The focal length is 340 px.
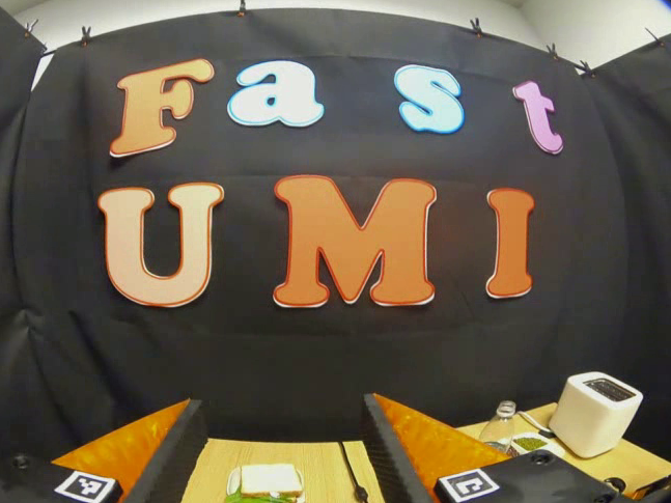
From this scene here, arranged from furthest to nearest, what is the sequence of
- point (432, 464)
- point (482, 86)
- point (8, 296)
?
1. point (482, 86)
2. point (8, 296)
3. point (432, 464)

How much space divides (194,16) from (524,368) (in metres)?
1.533

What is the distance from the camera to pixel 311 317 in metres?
0.684

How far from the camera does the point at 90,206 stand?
0.659 meters

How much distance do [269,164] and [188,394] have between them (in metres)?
0.638

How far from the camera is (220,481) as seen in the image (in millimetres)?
453

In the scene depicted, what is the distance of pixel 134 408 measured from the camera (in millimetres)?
650

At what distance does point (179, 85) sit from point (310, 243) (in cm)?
60.0

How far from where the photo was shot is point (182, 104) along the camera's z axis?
27.65 inches

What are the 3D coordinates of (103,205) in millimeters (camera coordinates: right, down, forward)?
(-554, -130, 650)

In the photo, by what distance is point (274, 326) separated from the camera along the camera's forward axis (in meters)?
0.679

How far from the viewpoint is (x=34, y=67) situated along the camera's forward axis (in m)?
0.598

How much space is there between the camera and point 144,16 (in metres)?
0.801

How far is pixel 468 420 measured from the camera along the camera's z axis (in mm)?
686

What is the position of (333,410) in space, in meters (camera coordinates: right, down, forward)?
(0.010, 0.415, 0.688)

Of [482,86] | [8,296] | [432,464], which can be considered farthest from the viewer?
[482,86]

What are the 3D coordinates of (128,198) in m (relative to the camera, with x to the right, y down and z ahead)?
(-0.479, -0.145, 0.656)

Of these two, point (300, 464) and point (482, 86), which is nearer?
point (300, 464)

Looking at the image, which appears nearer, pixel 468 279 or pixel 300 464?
pixel 300 464

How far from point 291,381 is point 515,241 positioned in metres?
0.636

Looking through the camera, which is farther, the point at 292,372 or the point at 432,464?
the point at 292,372

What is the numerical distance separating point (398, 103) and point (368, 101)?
75 mm

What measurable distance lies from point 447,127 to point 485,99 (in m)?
0.194
